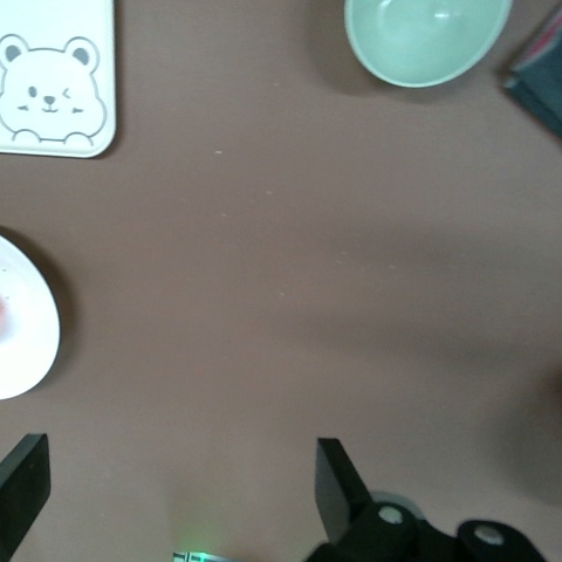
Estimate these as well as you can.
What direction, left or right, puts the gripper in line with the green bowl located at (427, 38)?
Right.
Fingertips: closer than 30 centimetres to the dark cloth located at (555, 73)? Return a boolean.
False
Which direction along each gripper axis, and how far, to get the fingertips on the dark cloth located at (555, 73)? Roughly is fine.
30 centimetres to the right, 21 centimetres up and 24 centimetres forward.
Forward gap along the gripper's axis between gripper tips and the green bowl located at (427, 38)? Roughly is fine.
26 centimetres.
